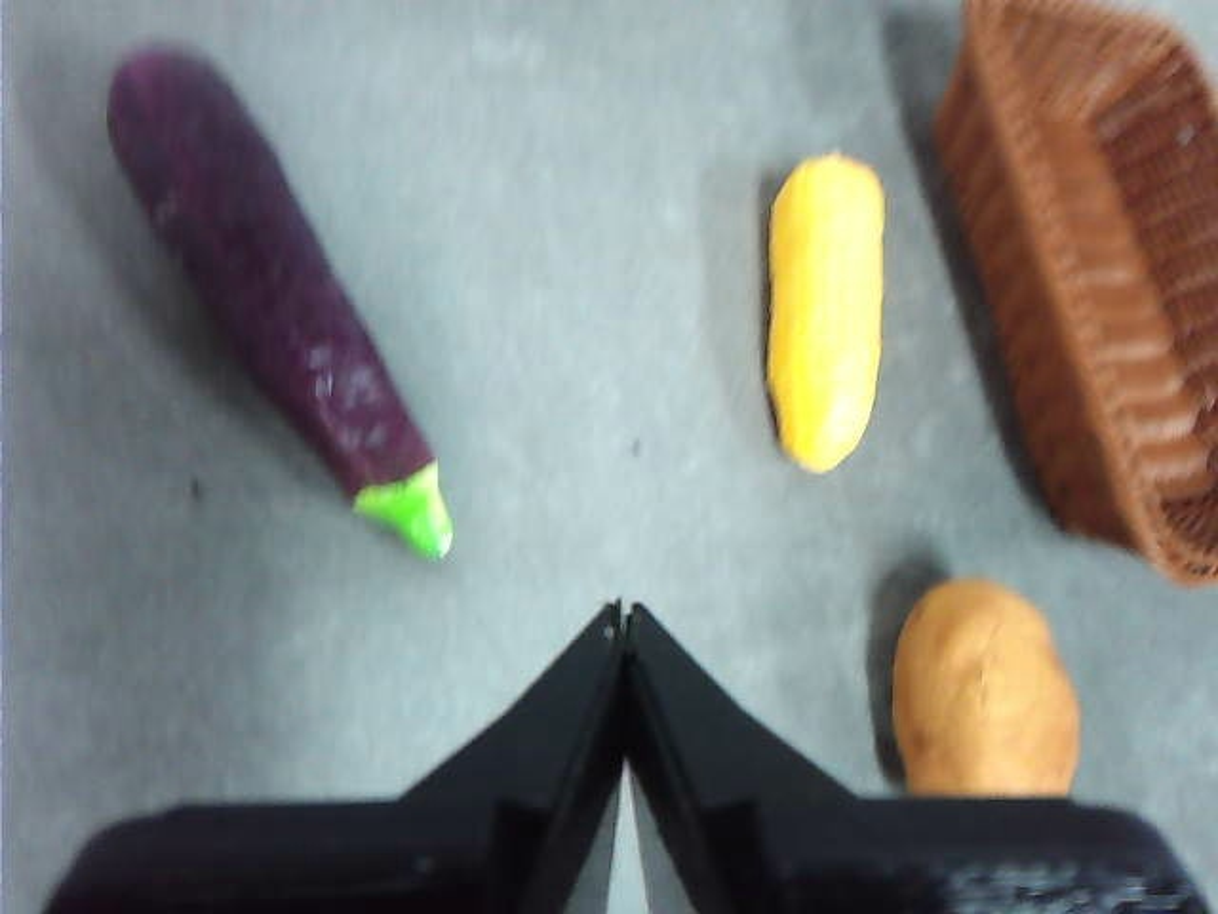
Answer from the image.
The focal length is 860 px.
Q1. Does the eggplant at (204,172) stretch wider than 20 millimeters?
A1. Yes

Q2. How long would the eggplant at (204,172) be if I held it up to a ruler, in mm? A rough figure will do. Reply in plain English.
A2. The actual length of the eggplant at (204,172) is close to 153 millimeters.

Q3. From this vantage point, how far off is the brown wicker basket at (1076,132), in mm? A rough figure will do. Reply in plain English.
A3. The distance from the camera to the brown wicker basket at (1076,132) is 471 millimeters.

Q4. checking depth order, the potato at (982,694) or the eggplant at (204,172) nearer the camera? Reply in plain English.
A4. Between the eggplant at (204,172) and the potato at (982,694), the nearer to the camera turns out to be the eggplant.

